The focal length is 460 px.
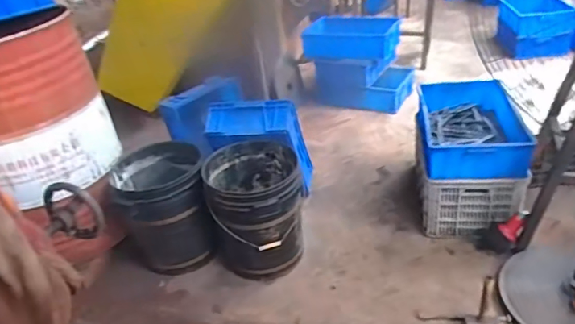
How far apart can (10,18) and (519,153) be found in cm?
190.2

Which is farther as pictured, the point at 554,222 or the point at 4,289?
the point at 554,222

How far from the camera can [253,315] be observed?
1.61 m

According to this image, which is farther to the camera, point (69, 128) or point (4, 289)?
point (69, 128)

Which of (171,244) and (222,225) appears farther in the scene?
(171,244)

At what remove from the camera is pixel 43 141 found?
1.62 meters

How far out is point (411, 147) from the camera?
2.52 m

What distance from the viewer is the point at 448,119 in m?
2.04

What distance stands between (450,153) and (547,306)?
590 millimetres

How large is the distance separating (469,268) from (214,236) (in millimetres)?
974

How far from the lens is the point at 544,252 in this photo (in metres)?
1.73

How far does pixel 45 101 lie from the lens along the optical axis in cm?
162.9

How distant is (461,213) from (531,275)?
0.32 metres

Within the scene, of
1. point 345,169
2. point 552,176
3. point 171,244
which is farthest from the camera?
point 345,169

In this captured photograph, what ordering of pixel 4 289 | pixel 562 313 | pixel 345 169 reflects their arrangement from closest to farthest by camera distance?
pixel 4 289
pixel 562 313
pixel 345 169

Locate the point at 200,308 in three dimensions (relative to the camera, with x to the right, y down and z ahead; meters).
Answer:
(-0.362, 0.606, 1.926)

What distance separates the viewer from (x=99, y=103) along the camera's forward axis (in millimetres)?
1879

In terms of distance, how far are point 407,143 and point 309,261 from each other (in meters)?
1.05

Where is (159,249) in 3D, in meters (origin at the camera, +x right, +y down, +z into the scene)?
(-0.499, 0.342, 1.815)

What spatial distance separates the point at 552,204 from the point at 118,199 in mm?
1743

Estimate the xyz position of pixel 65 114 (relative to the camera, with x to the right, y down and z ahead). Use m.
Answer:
(-0.802, -0.170, 1.680)

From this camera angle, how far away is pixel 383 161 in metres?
2.44

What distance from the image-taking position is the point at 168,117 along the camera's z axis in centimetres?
203.9
